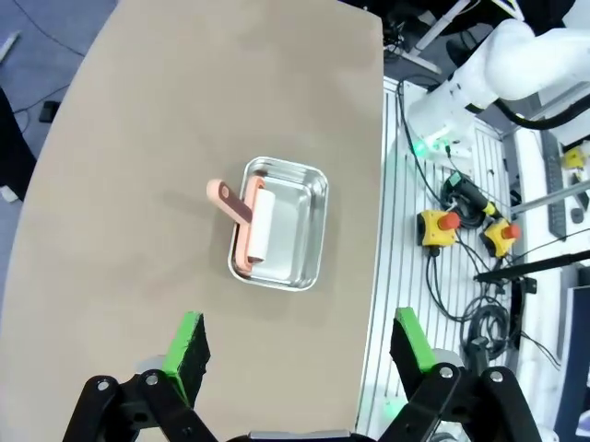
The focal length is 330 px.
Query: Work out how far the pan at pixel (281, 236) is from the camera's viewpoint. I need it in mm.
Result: 520 millimetres.
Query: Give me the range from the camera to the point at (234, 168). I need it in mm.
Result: 521 millimetres.
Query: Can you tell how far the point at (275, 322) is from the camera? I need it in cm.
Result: 48.8 centimetres.
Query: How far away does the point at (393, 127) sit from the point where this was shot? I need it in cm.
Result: 81.7 centimetres.
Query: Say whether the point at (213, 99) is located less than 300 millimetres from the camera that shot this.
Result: No.
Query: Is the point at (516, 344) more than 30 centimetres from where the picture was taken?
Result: Yes.
